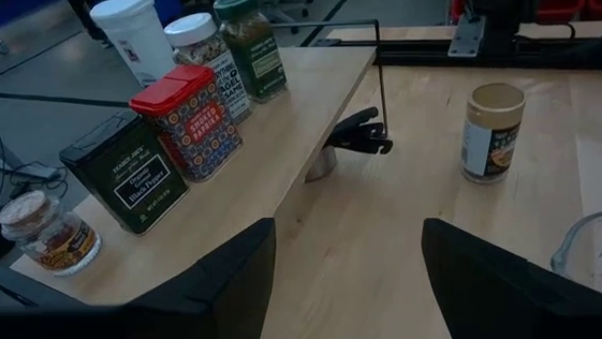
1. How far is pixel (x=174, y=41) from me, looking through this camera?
31.7 centimetres.
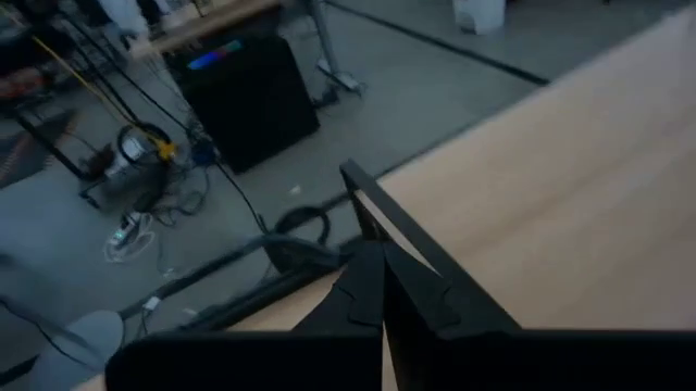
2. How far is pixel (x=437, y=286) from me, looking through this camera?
7.5 centimetres.
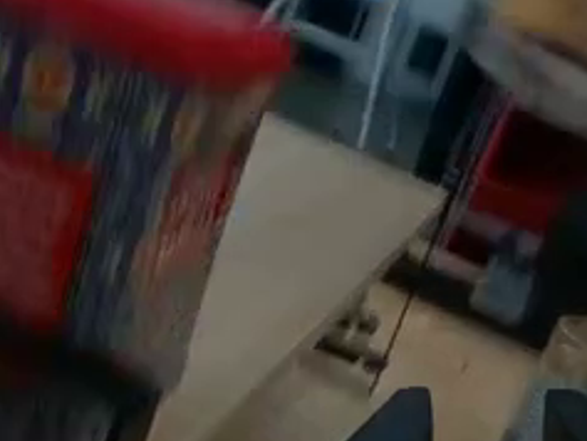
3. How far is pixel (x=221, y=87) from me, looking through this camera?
13.6 centimetres.
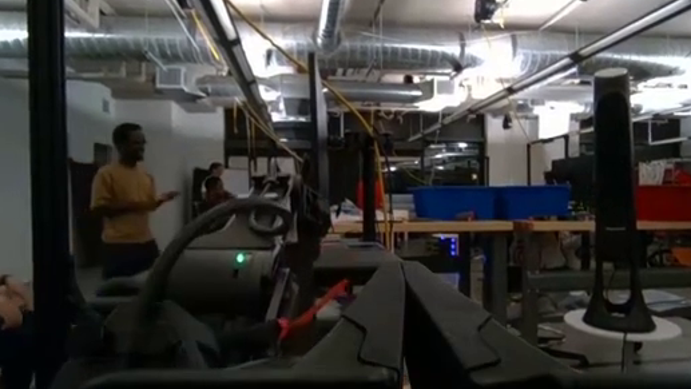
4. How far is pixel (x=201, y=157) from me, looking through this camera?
552.3 centimetres.
